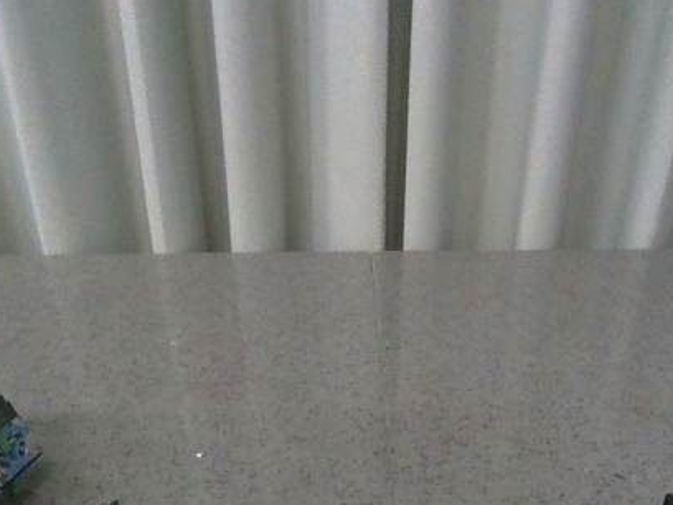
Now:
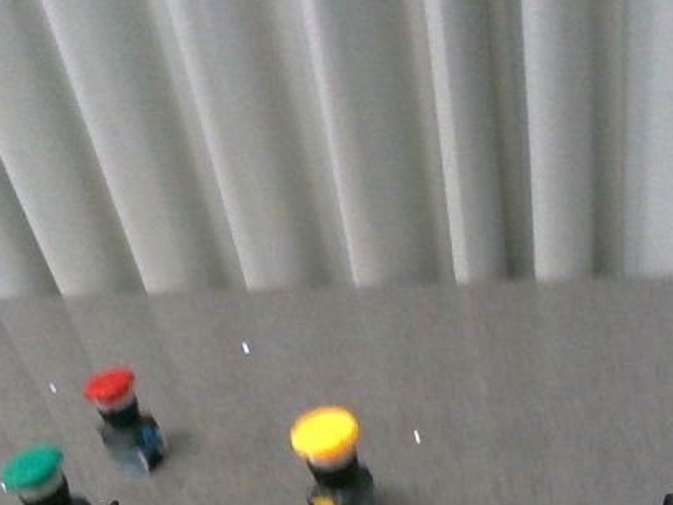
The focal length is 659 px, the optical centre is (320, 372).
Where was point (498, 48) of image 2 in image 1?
[188, 17]
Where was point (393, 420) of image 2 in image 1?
[75, 373]
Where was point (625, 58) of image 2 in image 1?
[304, 44]
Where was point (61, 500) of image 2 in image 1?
out of view
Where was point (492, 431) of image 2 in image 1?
[179, 377]
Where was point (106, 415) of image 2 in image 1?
out of view
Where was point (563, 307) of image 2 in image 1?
[255, 273]
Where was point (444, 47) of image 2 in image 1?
[132, 4]
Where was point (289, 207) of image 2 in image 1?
out of view
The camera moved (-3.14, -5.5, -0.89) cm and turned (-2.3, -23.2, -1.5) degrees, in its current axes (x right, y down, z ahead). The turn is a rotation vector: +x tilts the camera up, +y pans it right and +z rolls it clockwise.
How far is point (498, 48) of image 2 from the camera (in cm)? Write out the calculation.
Same point in image 1: (188, 17)
Lens distortion: small
Corrected for the turn = (188, 17) rotated by (2.3, 23.2, 1.5) degrees = (469, -20)
Shift in y = -20 - 48 = -68 px
Pixels from centre = -20 - 372 = -392 px
Depth = (focal length * move down - pixels from centre * move ahead) / shift = (659 * (-5.5) - (-392) * (-0.89)) / (-68) = (-3624.5 - 348.88) / (-68) = -3973.38 / (-68) = 58.4 cm
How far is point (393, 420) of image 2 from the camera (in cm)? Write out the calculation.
Same point in image 1: (75, 373)
Lens distortion: small
Corrected for the turn = (75, 373) rotated by (2.3, 23.2, 1.5) degrees = (353, 344)
Shift in y = 344 - 420 = -76 px
Pixels from centre = 344 - 372 = -28 px
Depth = (focal length * move down - pixels from centre * move ahead) / shift = (659 * (-5.5) - (-28) * (-0.89)) / (-76) = (-3624.5 - 24.92) / (-76) = -3649.42 / (-76) = 48.0 cm
